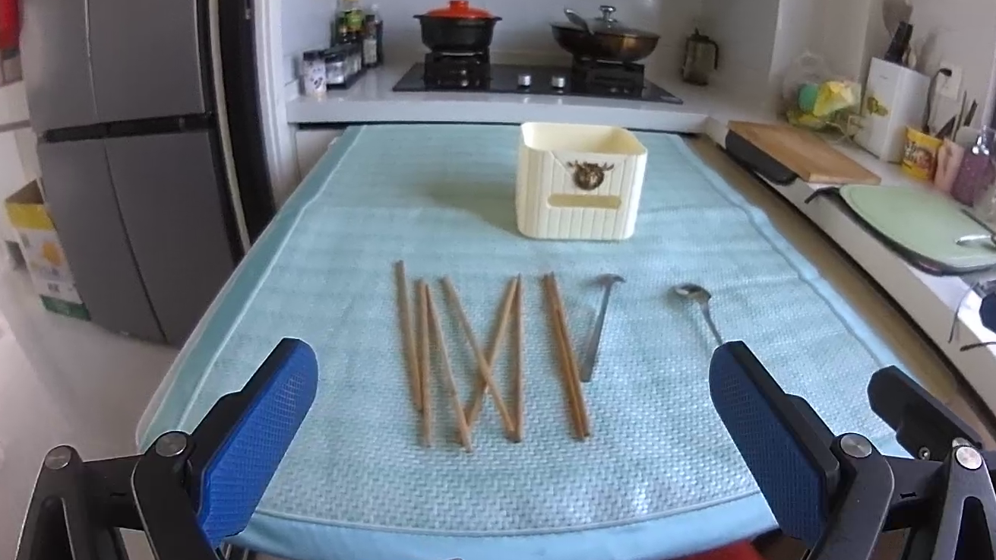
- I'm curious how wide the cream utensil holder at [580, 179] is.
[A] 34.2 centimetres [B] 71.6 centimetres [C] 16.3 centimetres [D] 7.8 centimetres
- C
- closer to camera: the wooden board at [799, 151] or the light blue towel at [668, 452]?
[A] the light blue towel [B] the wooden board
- A
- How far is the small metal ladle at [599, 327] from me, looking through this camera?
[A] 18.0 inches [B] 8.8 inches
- A
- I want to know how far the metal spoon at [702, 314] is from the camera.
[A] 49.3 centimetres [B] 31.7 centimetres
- A
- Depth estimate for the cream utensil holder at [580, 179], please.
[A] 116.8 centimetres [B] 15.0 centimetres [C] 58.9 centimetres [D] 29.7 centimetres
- C
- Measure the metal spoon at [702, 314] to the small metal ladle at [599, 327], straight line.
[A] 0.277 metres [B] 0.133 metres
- B
